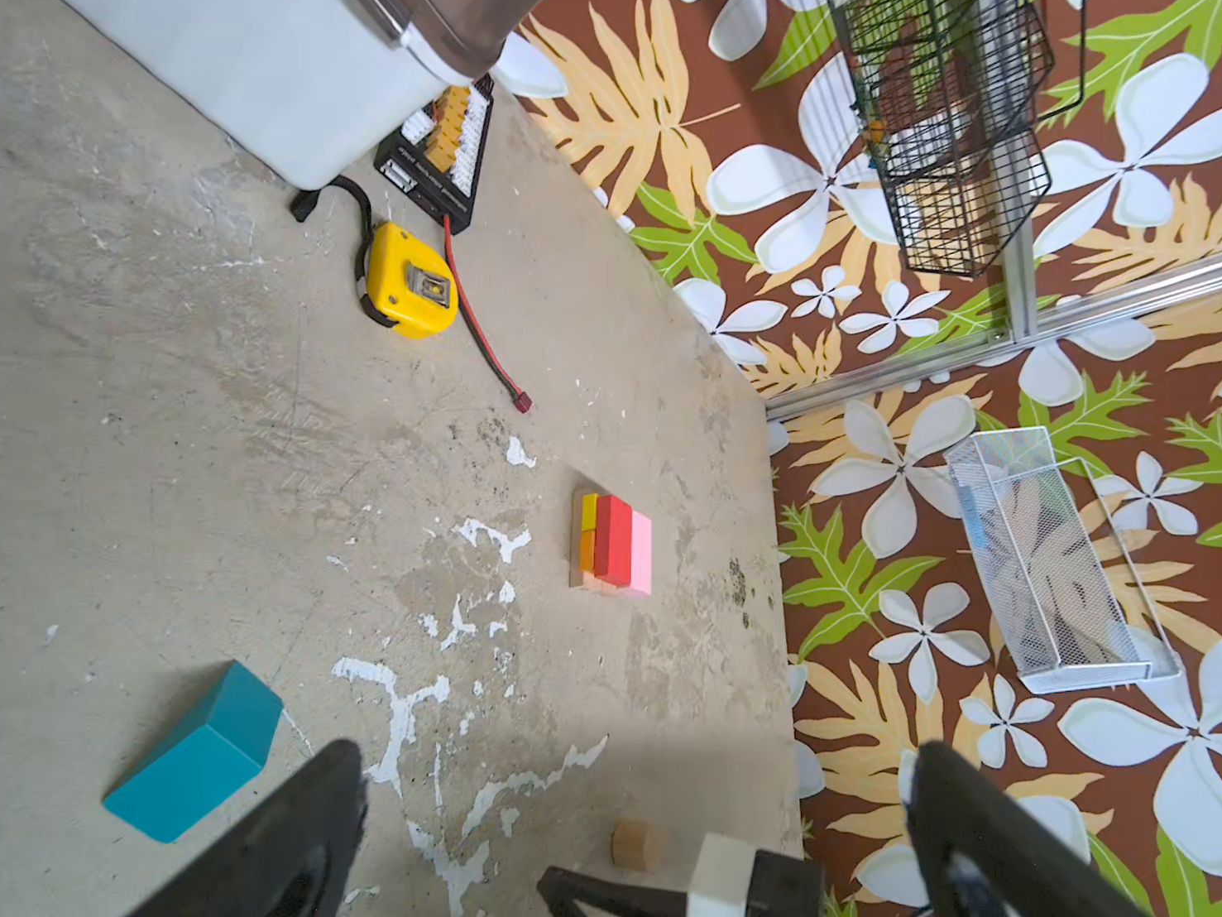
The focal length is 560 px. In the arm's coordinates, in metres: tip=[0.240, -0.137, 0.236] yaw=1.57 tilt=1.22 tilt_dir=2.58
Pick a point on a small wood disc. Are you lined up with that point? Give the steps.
Small wood disc: at (635, 844)
Going straight down, the gripper lands at: (120, 766)
Offset right in the image ≈ 0.311 m
Offset up in the image ≈ -0.054 m
Image right, in the arm's axes = (cos(yaw), sin(yaw)) = (cos(1.57), sin(1.57)) = (0.001, 1.000)
Image up, in the arm's axes = (-sin(yaw), cos(yaw)) = (-1.000, 0.001)
Move = offset right × image right + offset up × image up = 0.311 × (0.001, 1.000) + (-0.054) × (-1.000, 0.001) = (0.054, 0.311) m
New position = tip + move = (0.240, -0.137) + (0.054, 0.311) = (0.294, 0.174) m
Distance to move = √(0.054² + 0.311²) = 0.316 m
Lined up (within 0.02 m)? 0.316 ≥ 0.02, so no
